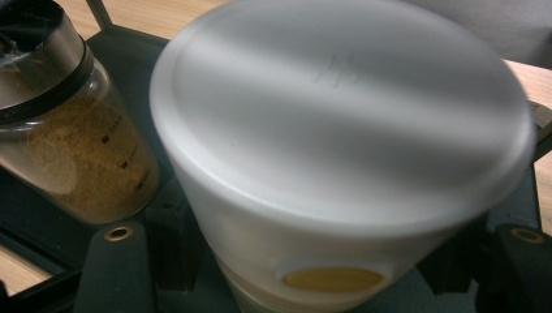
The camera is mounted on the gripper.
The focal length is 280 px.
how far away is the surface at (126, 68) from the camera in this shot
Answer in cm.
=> About 25.6 centimetres from the camera.
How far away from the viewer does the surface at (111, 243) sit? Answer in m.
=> Maybe 0.063 metres.
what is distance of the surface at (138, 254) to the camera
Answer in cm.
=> It's roughly 6.0 centimetres from the lens.
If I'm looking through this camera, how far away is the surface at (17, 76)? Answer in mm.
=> I'd say 88 millimetres.
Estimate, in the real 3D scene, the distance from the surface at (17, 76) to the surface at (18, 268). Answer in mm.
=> I'd say 128 millimetres.
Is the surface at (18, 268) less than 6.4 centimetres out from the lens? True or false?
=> false
